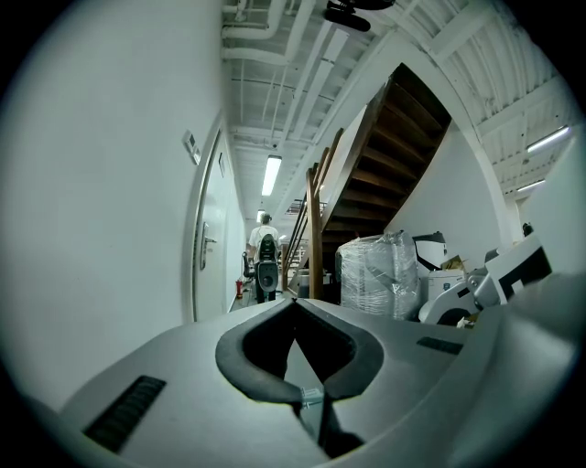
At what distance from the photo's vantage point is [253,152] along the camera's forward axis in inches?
92.99

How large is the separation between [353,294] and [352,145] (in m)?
2.02

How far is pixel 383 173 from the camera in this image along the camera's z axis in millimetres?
2007

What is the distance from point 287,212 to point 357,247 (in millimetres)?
2381

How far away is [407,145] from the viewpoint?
162.8cm

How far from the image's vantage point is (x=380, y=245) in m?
1.34

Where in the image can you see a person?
(256, 237)

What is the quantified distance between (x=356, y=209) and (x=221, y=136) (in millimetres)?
2489

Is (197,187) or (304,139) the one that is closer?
(197,187)

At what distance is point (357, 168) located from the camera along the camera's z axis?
1909 millimetres

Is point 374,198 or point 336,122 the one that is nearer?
point 336,122

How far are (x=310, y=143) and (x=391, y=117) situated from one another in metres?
1.35

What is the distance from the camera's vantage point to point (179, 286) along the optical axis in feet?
2.44

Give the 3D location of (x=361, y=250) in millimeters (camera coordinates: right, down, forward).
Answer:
(767, 216, 1505)

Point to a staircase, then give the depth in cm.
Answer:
(385, 154), 178.5 cm

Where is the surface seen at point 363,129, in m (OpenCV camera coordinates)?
(0.924, -1.386, 1.484)

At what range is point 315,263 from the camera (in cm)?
242.2

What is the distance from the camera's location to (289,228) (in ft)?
12.04

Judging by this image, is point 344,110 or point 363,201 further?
point 363,201
